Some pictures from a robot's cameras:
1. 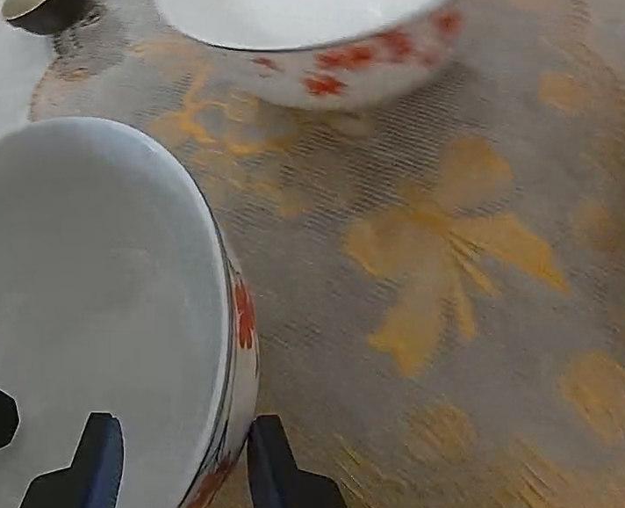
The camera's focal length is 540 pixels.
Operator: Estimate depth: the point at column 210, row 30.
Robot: 18.4cm.
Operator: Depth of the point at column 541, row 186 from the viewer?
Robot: 18.3cm.
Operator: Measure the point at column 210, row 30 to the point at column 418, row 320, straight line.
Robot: 12.5cm.
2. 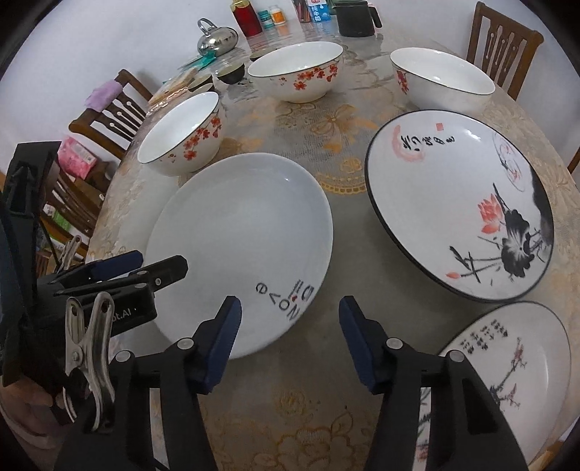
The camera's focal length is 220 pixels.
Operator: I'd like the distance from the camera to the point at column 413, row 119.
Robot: 16.2cm.
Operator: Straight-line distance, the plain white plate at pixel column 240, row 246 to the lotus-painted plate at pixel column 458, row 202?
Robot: 19.1cm.
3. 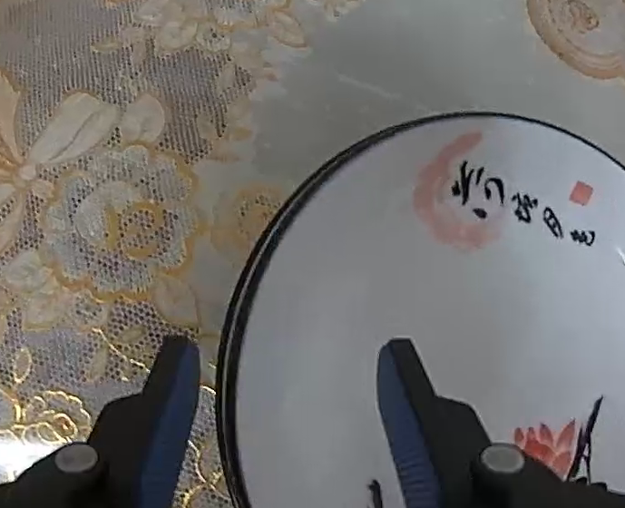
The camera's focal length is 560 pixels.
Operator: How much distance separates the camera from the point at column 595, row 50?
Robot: 26.2cm.
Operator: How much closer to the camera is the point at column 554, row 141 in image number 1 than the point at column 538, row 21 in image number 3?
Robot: 6.9cm.
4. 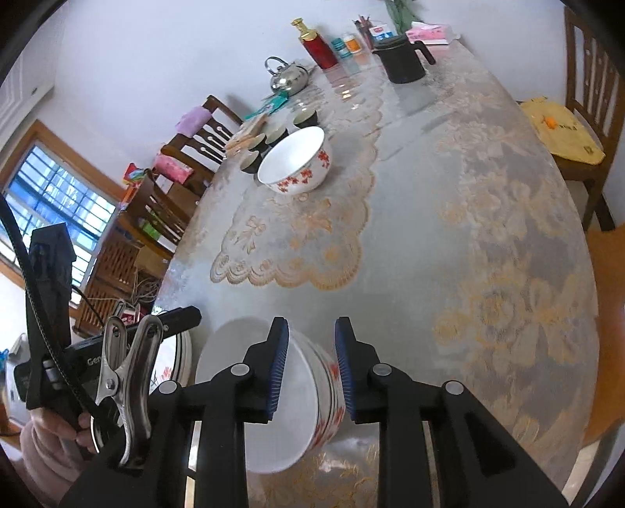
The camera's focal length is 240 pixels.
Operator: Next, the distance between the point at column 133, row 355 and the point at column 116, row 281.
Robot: 228.1cm.
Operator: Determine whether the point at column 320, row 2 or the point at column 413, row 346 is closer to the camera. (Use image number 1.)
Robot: The point at column 413, row 346.
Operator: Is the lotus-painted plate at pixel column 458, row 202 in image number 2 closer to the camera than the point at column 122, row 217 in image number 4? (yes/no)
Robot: Yes.
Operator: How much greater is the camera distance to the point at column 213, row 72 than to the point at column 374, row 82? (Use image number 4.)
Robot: 45.9cm.
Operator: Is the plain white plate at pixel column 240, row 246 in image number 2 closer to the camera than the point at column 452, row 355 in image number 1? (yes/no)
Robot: No.
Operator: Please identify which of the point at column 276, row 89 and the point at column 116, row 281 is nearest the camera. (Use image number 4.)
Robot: The point at column 276, row 89.
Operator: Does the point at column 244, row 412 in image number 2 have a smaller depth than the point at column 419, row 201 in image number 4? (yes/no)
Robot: Yes.
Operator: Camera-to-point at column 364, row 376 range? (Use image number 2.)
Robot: 7.1cm.
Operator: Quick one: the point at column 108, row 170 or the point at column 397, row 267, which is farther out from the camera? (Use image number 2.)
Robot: The point at column 108, row 170.
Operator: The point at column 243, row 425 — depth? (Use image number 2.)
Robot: 12.9cm.
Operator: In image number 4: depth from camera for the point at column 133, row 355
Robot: 6.3cm.
